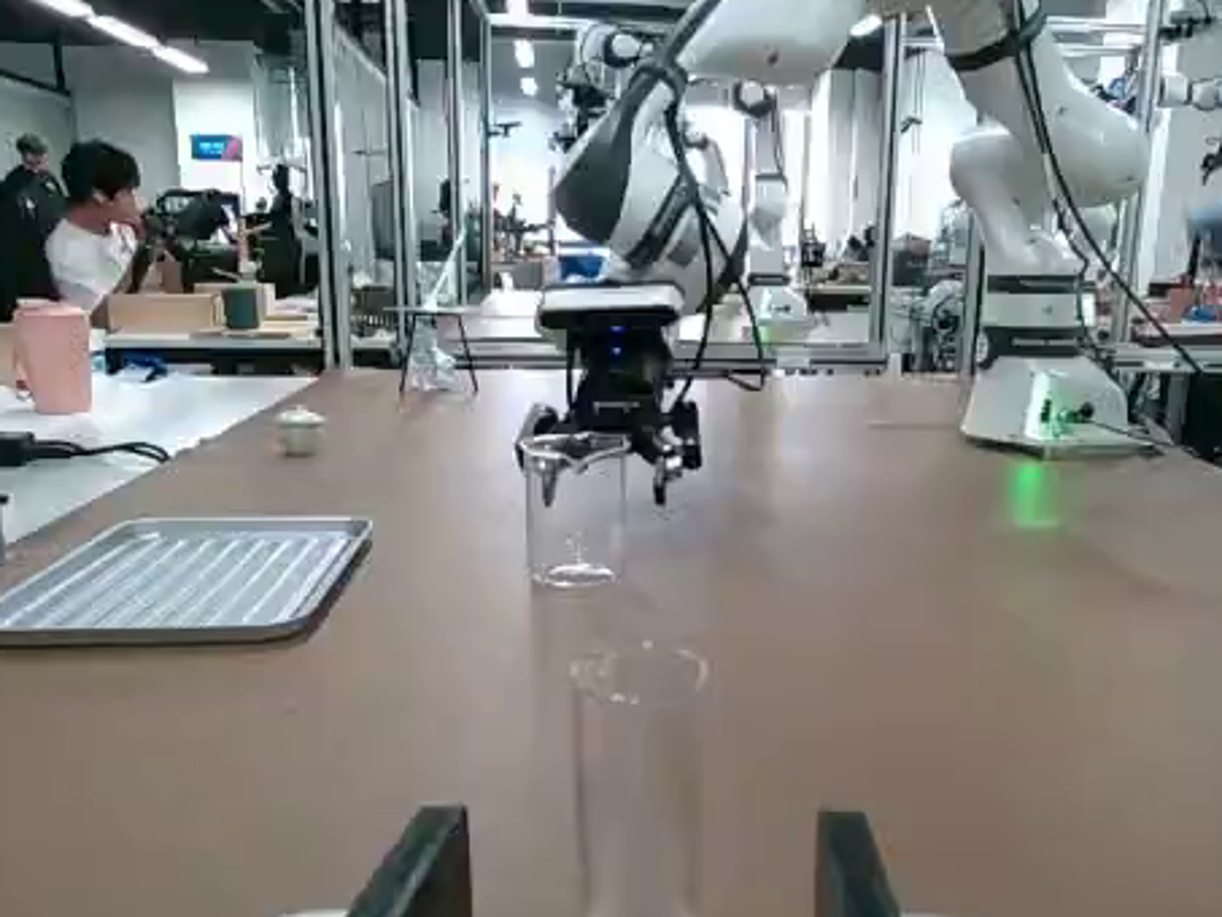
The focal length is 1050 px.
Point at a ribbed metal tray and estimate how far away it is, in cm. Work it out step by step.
Position in the image: (160, 578)
Edge pixels: (19, 584), (340, 578)
Size in pixels = √((340 - 19)² + (584 - 578)²) = 321 px
True size ≈ 20.3 cm
Depth = focal length × true size / size in pixels = 1050 × 20.3 / 321 = 66.4 cm
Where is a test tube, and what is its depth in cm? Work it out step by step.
Position in the image: (637, 694)
Edge pixels: (584, 894), (697, 894)
Size in pixels = 697 - 584 = 113 px
True size ≈ 1.7 cm
Depth = focal length × true size / size in pixels = 1050 × 1.7 / 113 = 15.8 cm
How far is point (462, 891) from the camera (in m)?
0.143
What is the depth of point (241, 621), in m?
0.642
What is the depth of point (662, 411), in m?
0.832
